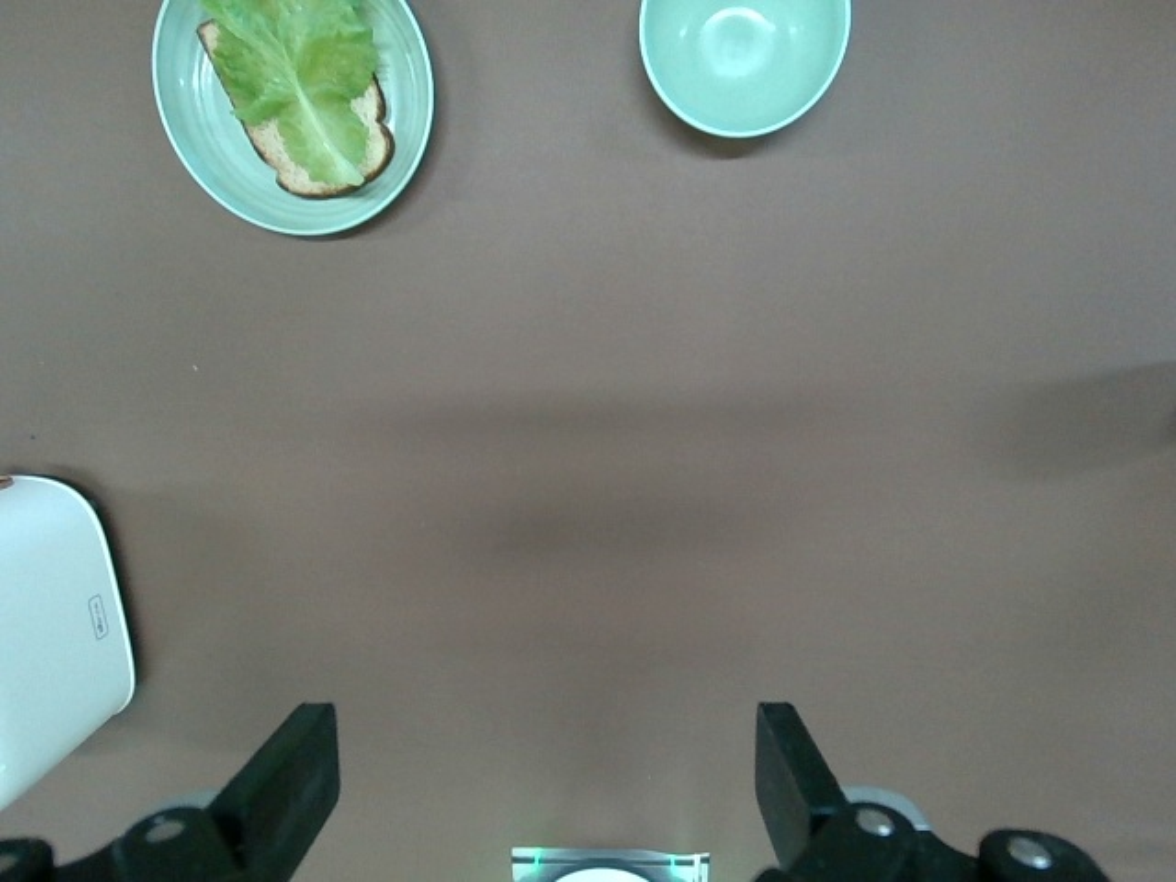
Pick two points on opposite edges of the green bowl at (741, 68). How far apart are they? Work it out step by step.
Real size: about 12.5 cm
Opposite edges: (645, 68), (836, 68)
Size in pixels = 836 - 645 = 191 px
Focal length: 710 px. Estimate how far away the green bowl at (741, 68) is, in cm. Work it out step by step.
Distance = focal length * real size / size in pixels = 710 * 12.5 / 191 = 46.5 cm
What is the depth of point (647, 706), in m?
0.650
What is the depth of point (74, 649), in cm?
56.9
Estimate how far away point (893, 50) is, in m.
0.501
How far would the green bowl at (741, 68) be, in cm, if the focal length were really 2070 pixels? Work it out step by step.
Distance = focal length * real size / size in pixels = 2070 * 12.5 / 191 = 135.5 cm
